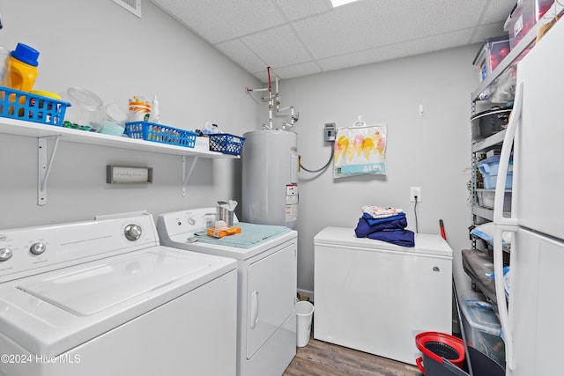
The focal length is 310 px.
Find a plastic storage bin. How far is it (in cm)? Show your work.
Location: (482, 328)
Opposite edges: (463, 293), (501, 364)
Span in the image = sqrt((501 - 463)**2 + (364 - 293)**2) = 81 px
Physical span ~ 41.7 cm
Depth = focal length * physical span / span in the image = 310 * 41.7 / 81 = 159.6 cm
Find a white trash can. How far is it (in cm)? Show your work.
Location: (303, 322)
Opposite edges: (301, 346), (305, 300)
Span in the image = sqrt((305 - 301)**2 + (346 - 300)**2) = 46 px
Physical span ~ 30.4 cm
Depth = focal length * physical span / span in the image = 310 * 30.4 / 46 = 204.9 cm
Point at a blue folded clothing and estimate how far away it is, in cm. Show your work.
Location: (380, 224)
Opposite edges: (354, 229), (406, 220)
Span in the image = sqrt((406 - 354)**2 + (229 - 220)**2) = 53 px
Physical span ~ 35.1 cm
Depth = focal length * physical span / span in the image = 310 * 35.1 / 53 = 205.3 cm
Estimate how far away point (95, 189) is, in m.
1.465
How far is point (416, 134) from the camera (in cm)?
227.8
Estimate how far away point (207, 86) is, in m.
2.114
